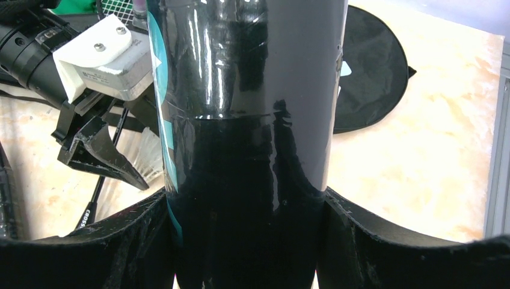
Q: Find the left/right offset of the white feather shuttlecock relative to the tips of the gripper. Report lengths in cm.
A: left 13.9
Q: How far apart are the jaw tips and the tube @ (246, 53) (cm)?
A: 9.4
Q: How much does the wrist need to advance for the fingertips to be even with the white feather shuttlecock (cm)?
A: 12.4
